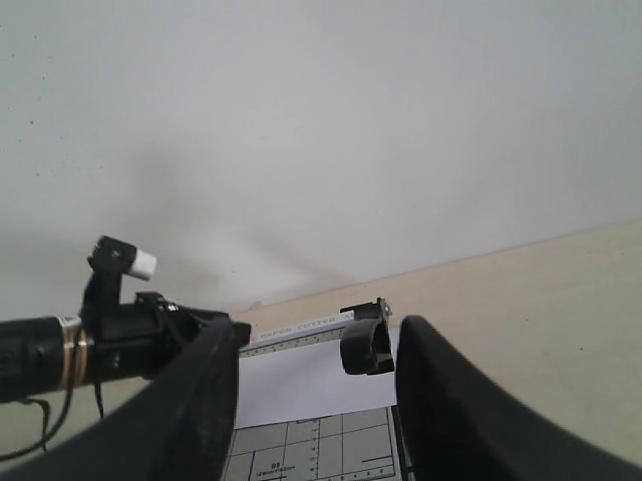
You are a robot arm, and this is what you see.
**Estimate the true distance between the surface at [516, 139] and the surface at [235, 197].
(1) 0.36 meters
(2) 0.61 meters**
1

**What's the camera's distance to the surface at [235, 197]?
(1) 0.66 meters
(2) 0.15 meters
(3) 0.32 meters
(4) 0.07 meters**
1

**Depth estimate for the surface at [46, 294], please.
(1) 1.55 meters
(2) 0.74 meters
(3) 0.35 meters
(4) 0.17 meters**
2

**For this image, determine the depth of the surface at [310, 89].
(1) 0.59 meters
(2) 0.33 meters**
1

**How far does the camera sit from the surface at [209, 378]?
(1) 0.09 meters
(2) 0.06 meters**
1

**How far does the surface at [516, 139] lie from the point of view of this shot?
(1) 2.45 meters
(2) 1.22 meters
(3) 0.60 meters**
3

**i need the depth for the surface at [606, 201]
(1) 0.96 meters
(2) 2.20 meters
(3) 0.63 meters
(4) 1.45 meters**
3

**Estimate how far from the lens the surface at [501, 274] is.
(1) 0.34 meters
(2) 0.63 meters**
2

